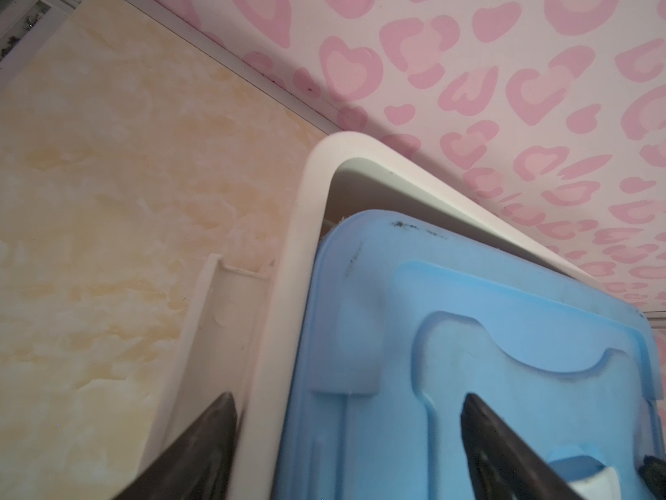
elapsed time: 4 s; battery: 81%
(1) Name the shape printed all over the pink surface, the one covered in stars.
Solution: Hearts
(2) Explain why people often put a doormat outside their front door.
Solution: It lets people wipe dirt and moisture off their shoes before they come inside.
(3) Can you tell me which is farther away, the blue lid at [476, 303] or the large white bin at [287, 259]?
Solution: It would be the blue lid.
(4) Relative to the camera, is the spot at [451, 125] nearer than the spot at [263, 430]? Return a boolean.
Solution: False
(5) I want to know how far the spot at [523, 158] is from the camera. Report lengths in centimetres.
Solution: The depth is 35.6 centimetres.
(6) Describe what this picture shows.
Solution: A gripper's dark fingers are above a white bin with a light blue plastic lid-like piece inside it, beside a pink heart-patterned surface and a beige marbled one.
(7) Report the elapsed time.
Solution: 4 s
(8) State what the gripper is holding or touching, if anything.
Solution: The gripper doesn't appear to be holding anything; its dark fingers are open.
